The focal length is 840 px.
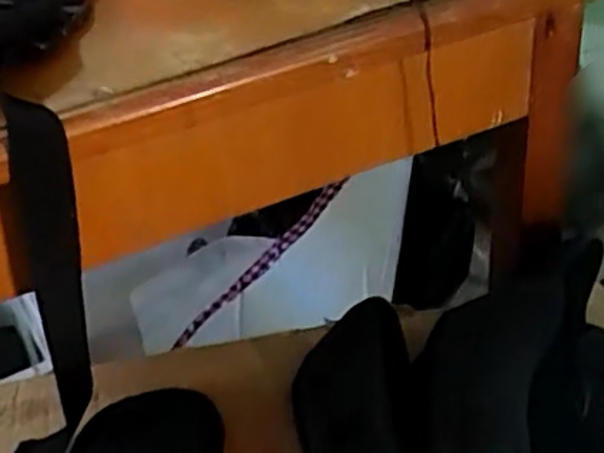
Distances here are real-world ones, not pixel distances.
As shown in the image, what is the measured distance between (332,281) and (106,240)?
52.7 cm

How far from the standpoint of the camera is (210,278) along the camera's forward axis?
1.117 meters

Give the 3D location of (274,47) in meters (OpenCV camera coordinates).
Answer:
(-0.016, -0.106, 0.493)

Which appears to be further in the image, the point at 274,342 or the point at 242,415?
the point at 274,342

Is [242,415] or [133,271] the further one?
[133,271]

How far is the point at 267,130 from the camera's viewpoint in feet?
1.703

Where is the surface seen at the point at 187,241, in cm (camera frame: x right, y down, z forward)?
(-15.3, 2.0, 111.7)

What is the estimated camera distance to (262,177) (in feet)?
1.801

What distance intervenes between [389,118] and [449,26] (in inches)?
2.77

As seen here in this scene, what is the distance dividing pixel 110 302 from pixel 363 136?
26.65 inches

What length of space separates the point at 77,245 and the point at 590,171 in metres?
0.952

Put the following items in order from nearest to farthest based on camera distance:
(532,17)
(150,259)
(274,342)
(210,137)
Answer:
(210,137), (532,17), (274,342), (150,259)

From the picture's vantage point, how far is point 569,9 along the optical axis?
58.6 cm

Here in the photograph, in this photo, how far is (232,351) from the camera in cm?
69.0

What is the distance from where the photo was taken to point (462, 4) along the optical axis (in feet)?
1.773

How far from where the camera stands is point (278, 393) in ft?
2.087

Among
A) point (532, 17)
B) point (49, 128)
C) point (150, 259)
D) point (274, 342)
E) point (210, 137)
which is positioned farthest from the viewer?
point (150, 259)

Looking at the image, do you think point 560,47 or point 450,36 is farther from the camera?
point 560,47

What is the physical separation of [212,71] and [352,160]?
144mm

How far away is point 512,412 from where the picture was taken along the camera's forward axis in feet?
1.539

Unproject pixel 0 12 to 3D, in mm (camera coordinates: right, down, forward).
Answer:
(-172, -122, 464)

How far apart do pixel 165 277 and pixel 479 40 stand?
68.1 cm

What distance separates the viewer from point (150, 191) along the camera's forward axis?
0.506m
